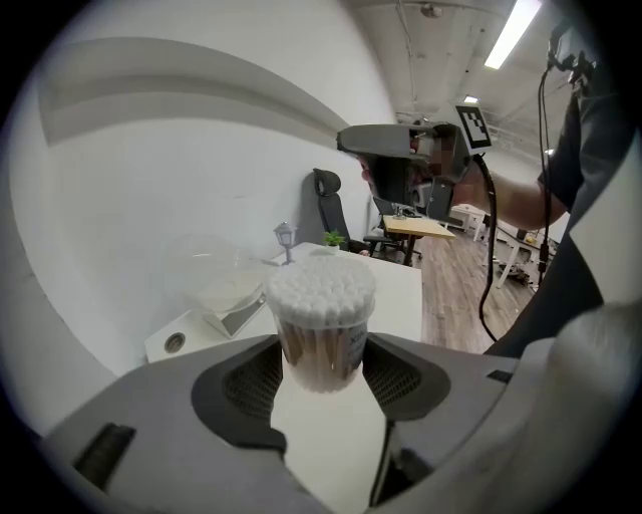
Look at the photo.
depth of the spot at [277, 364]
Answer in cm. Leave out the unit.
8.0
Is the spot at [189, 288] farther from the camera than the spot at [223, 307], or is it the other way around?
spot at [189, 288]
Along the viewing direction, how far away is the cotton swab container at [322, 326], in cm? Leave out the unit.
5.6
